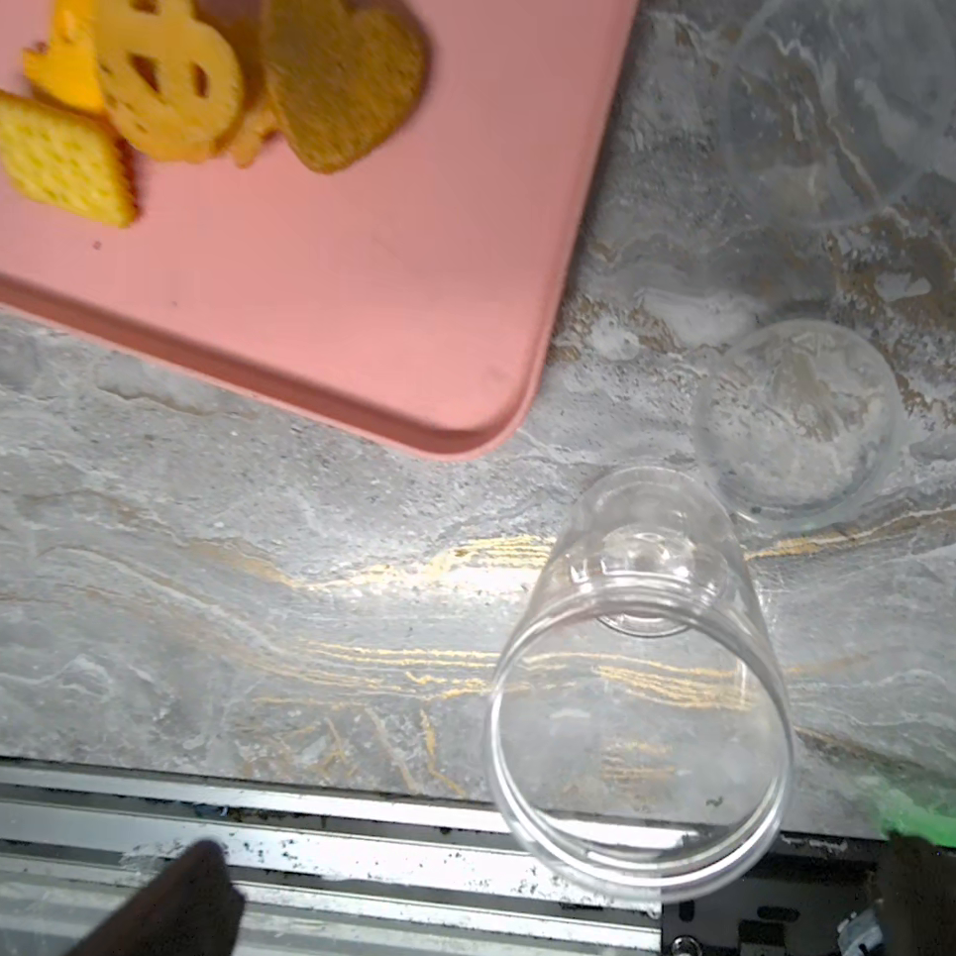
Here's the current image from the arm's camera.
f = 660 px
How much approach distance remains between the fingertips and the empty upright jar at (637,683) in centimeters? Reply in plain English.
Along the tool axis, the empty upright jar at (637,683) sits beyond the tool tip by 13.9 centimetres.
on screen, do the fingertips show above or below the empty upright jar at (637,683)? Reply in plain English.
The fingertips appear below the empty upright jar at (637,683) in the image.
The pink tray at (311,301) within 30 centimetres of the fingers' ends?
Yes.
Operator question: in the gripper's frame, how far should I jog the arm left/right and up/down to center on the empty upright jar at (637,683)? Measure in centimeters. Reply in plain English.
The in-plane displacement from the gripper axis to the empty upright jar at (637,683) amounts to 2.6 centimetres to the right and 8.5 centimetres down.
